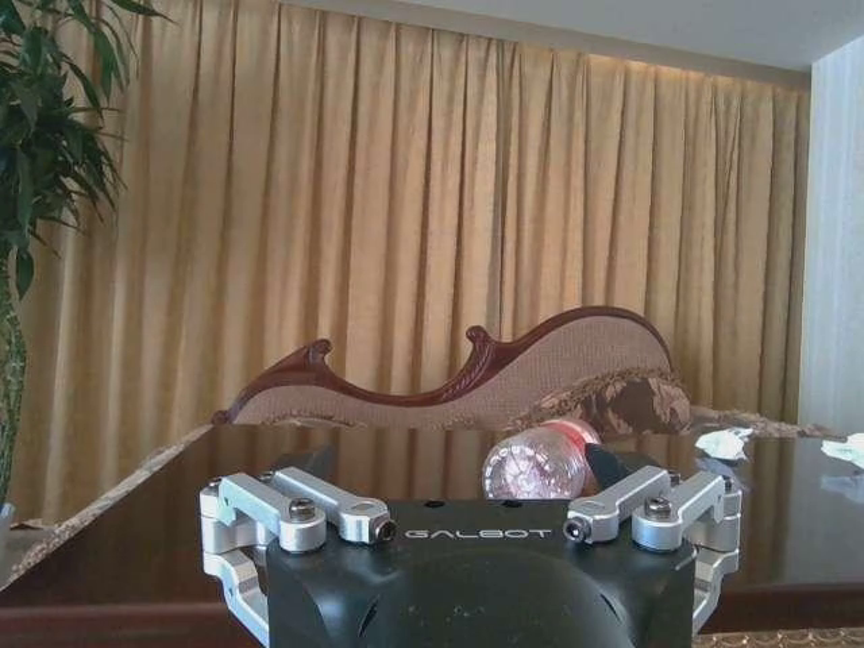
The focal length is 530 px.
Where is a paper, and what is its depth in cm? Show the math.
Location: (724, 444)
Opposite edges: (695, 444), (744, 444)
Size in the image = 744 − 695 = 49 px
Actual size ≈ 6.1 cm
Distance = focal length × actual size / size in the image = 530 × 6.1 / 49 = 66.0 cm
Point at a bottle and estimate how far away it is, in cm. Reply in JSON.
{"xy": [537, 465], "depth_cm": 36.0}
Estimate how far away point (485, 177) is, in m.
2.453
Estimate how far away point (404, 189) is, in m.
2.433
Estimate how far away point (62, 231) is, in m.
2.142
